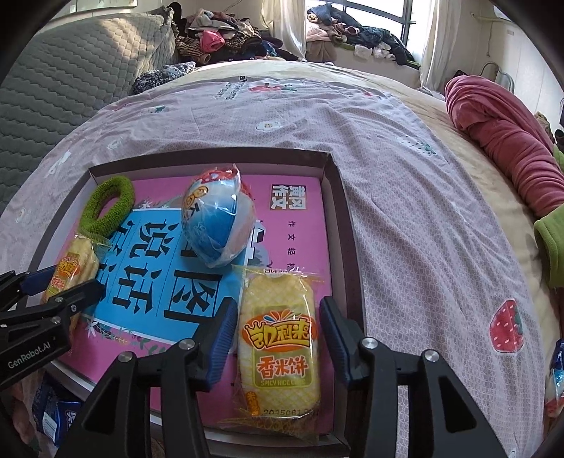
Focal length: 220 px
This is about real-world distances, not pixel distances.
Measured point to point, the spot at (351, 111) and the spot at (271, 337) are 0.380 m apart.
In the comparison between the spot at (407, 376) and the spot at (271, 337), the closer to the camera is the spot at (407, 376).
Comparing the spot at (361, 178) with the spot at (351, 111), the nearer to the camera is the spot at (361, 178).
